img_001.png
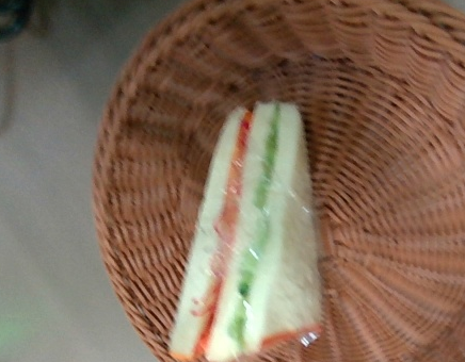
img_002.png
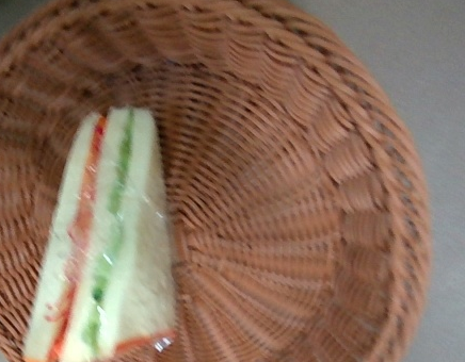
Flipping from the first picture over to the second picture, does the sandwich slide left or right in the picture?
Left.
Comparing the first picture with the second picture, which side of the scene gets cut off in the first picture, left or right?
Right.
